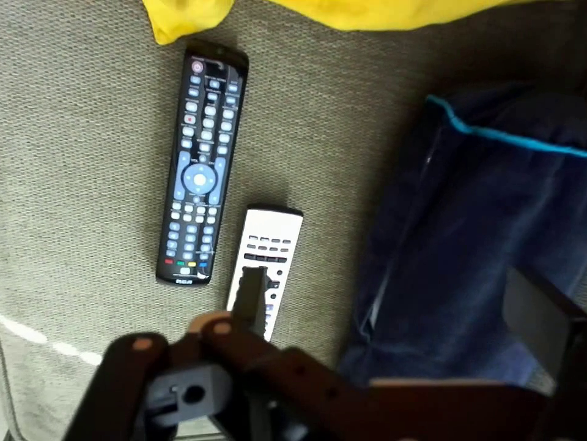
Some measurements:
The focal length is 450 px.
The width across the remote at (215, 63) works out to 1.8in.
Along its longest axis, the remote at (215, 63) measures 8.0in.
